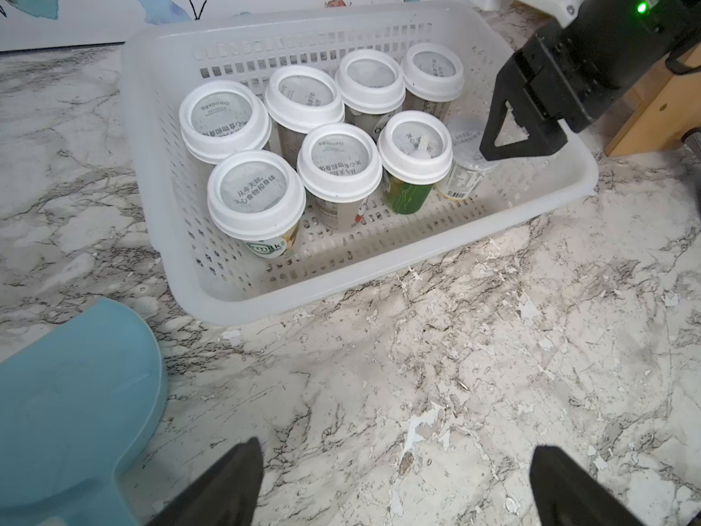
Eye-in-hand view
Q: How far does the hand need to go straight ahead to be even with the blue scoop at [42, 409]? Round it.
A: roughly 0.10 metres
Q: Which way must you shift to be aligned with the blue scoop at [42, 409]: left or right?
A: left
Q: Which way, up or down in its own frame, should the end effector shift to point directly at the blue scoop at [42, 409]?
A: down
